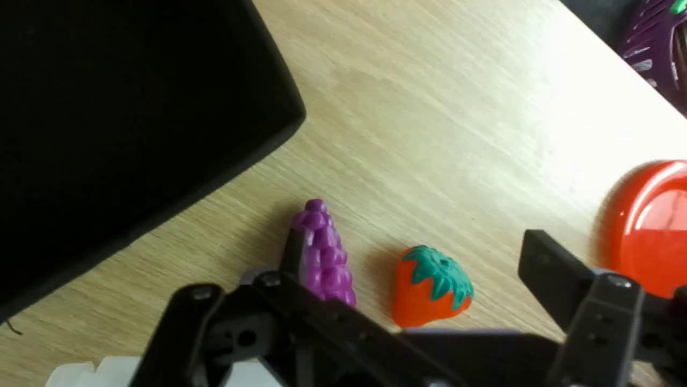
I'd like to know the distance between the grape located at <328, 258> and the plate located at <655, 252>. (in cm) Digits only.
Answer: 27.2
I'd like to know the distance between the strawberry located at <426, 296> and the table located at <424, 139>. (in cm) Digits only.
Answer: 9.6
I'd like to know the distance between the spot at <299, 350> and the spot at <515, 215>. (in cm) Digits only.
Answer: 21.6
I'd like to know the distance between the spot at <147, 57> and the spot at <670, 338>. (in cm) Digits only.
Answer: 23.3
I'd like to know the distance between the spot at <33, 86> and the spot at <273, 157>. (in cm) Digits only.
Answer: 11.4
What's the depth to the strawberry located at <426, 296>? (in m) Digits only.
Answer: 0.207
